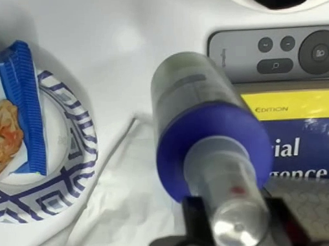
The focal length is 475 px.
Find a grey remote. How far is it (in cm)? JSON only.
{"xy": [246, 59], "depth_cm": 41.0}
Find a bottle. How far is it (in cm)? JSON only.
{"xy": [210, 120], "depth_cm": 19.8}
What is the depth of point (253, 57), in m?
0.410
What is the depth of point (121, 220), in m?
0.463
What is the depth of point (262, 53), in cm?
40.9
